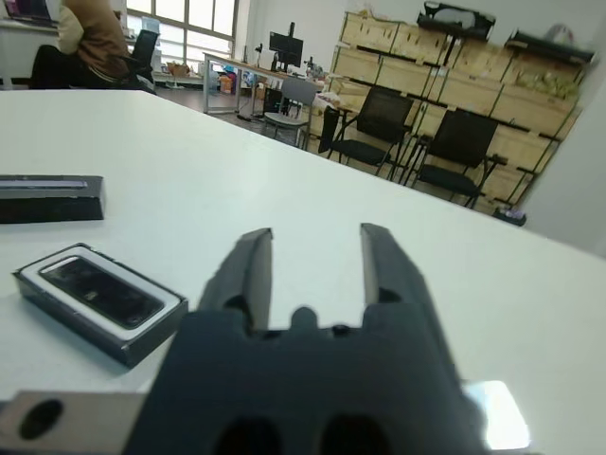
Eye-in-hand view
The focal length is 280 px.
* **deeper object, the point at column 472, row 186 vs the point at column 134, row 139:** the point at column 472, row 186
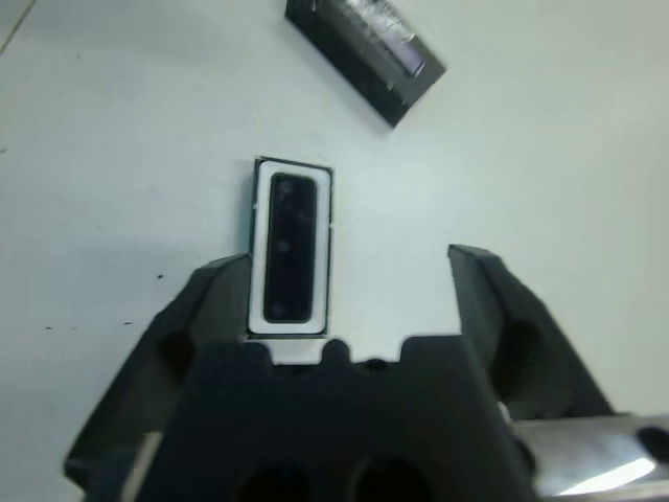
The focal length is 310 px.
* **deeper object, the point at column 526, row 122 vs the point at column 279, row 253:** the point at column 526, row 122
